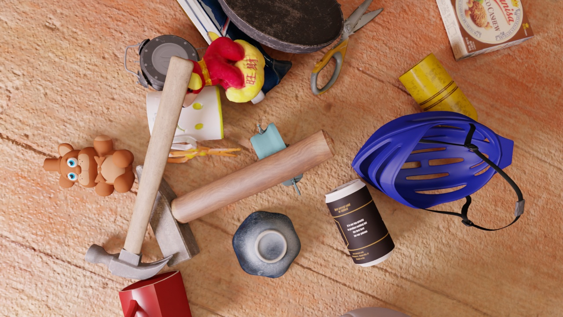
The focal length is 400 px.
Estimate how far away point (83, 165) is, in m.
0.565
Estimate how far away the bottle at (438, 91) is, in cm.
70.5
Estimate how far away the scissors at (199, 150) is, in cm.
62.3
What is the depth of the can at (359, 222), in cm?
65.5
